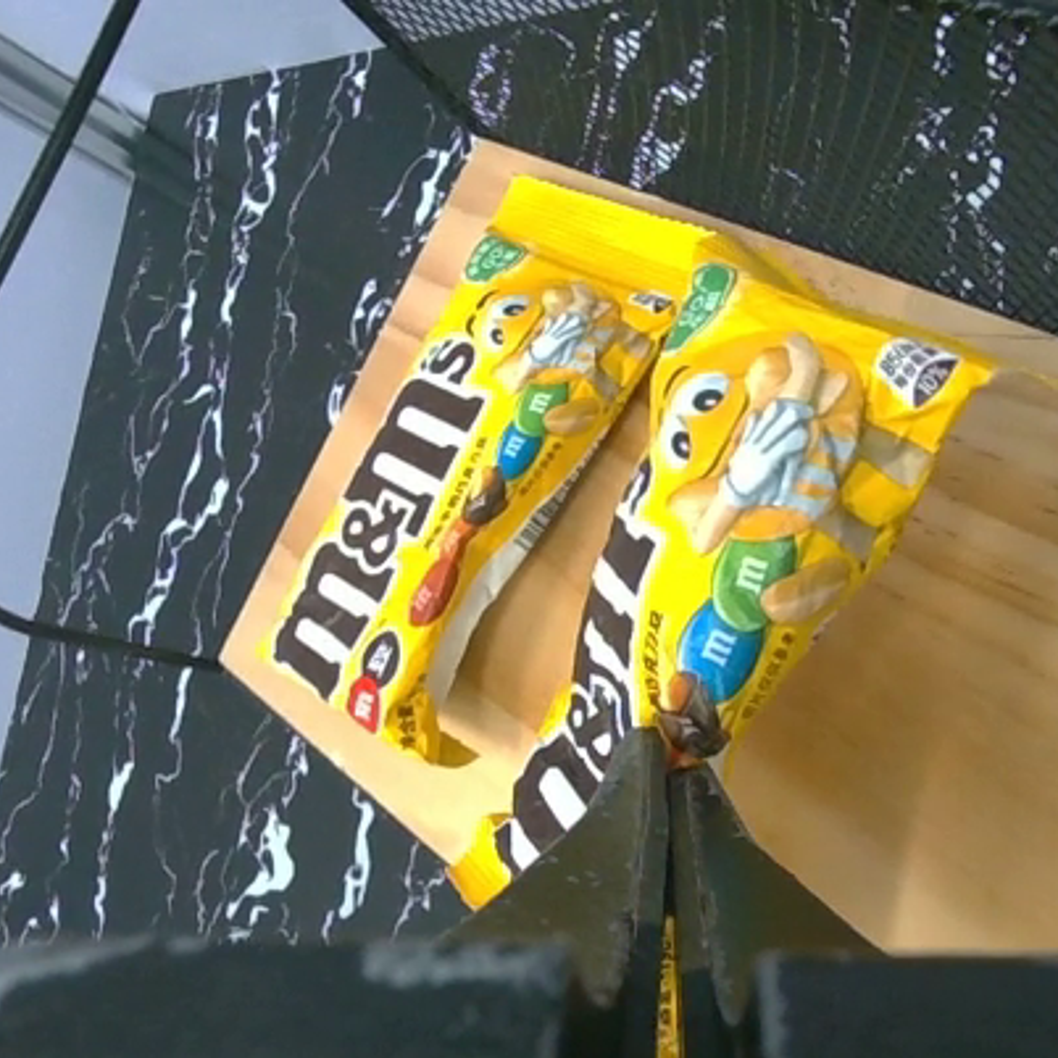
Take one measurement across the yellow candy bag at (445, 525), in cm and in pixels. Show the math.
Actual size: about 12.4 cm
Endpoints: (354, 717), (600, 202)
Apparent size = sqrt((600 - 354)^2 + (717 - 202)^2) = 571 px
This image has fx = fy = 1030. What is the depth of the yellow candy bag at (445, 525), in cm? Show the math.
Depth = focal length * actual size / apparent size = 1030 * 12.4 / 571 = 22.4 cm
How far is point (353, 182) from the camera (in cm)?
52.4
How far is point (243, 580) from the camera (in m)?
0.52
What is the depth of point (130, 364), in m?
0.59
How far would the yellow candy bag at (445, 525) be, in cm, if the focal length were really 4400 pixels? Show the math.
Depth = focal length * actual size / apparent size = 4400 * 12.4 / 571 = 95.6 cm
